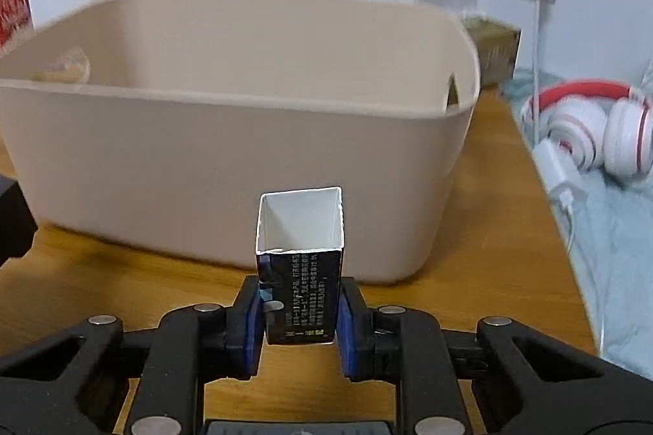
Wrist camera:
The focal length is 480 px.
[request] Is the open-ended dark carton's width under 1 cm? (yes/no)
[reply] No
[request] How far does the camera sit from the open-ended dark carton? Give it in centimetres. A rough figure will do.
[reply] 11 cm
